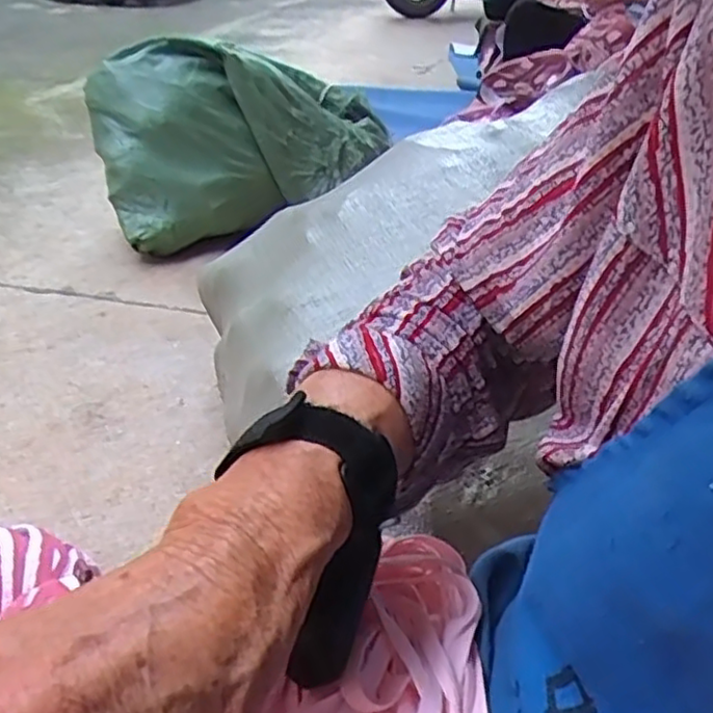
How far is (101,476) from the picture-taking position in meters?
1.013

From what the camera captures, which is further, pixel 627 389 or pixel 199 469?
pixel 199 469

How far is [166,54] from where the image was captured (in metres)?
1.614

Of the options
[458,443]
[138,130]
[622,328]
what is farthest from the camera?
[138,130]

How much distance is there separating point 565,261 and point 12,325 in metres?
1.308

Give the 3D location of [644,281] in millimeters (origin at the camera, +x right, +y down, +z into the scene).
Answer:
(96, -25, 237)

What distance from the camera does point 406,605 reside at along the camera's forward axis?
329 mm

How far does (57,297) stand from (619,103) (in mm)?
1393

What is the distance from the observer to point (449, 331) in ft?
1.021

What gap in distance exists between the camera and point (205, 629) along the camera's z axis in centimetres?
18.3

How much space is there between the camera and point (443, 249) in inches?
13.21

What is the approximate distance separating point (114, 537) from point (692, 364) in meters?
0.860

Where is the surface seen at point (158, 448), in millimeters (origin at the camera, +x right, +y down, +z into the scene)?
(-299, 139, 1074)

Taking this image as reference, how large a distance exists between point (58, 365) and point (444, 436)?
3.613 ft

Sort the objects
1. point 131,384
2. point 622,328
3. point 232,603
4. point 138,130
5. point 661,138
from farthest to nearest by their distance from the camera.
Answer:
point 138,130, point 131,384, point 622,328, point 661,138, point 232,603

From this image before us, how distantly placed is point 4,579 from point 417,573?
1.832ft

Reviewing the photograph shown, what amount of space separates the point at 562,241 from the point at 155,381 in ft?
3.425

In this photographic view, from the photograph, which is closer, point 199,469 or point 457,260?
point 457,260

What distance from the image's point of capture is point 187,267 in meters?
1.547

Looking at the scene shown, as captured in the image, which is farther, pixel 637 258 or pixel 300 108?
pixel 300 108

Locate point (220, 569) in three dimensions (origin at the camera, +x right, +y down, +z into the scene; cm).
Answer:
(-3.8, 5.9, 19.9)

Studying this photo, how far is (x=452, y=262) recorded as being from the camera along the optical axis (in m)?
0.327

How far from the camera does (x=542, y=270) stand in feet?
0.916
